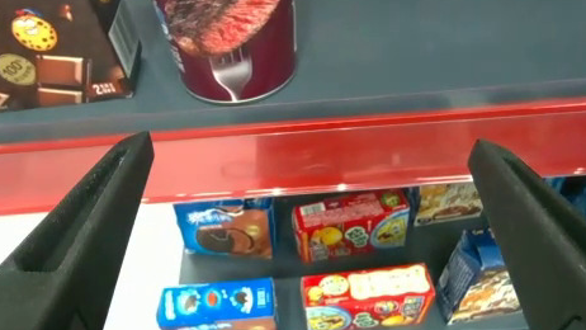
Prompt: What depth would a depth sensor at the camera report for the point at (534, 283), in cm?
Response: 9.6

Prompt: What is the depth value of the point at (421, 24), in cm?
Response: 25.0

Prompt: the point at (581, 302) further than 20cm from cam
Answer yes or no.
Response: no

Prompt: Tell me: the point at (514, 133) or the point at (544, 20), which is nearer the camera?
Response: point at (514, 133)

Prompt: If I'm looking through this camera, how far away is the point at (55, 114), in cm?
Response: 21.6

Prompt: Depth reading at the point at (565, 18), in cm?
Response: 24.8

